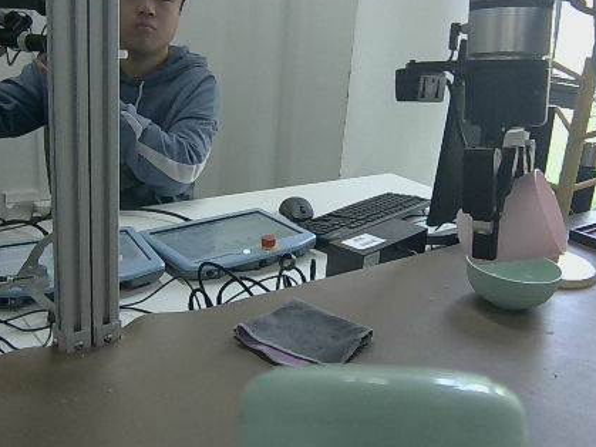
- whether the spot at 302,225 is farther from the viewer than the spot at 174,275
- Yes
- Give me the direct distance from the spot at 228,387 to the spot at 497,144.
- 0.358m
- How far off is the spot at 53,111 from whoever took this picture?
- 0.640m
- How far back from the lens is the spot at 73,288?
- 0.697m
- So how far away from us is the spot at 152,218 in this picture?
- 1.410m
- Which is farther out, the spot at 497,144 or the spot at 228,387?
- The spot at 228,387
